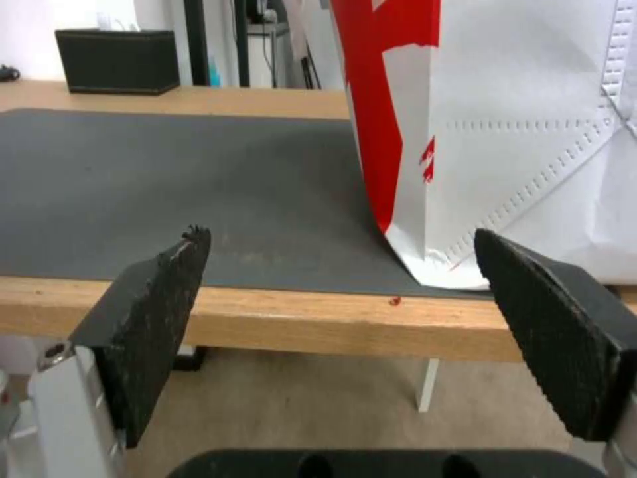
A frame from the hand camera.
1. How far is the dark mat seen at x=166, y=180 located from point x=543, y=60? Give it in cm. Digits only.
37.2
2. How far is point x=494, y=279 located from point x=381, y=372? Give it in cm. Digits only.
112.1
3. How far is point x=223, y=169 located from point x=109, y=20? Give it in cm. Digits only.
56.8
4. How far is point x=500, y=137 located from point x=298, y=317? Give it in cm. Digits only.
17.0
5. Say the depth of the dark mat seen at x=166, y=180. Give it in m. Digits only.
0.382
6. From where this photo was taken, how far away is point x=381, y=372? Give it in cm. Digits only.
116.7
